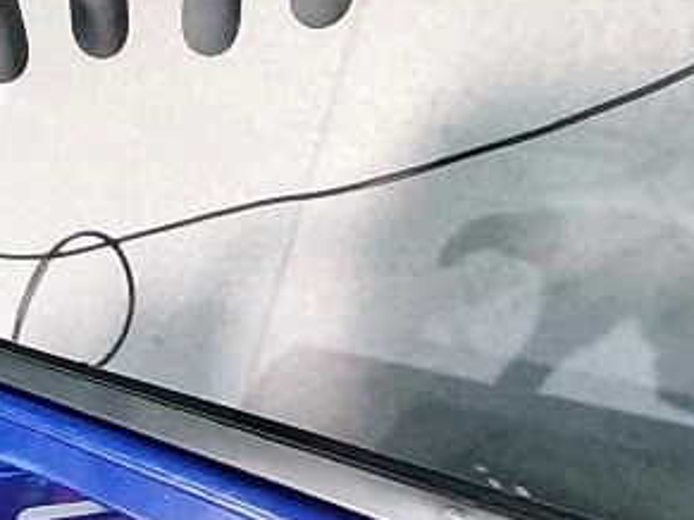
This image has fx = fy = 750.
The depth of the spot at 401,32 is 601 mm.
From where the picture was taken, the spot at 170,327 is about 655 mm away.
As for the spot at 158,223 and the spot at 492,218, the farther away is the spot at 158,223.
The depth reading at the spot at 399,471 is 189 mm.
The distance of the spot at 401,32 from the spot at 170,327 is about 311 mm.
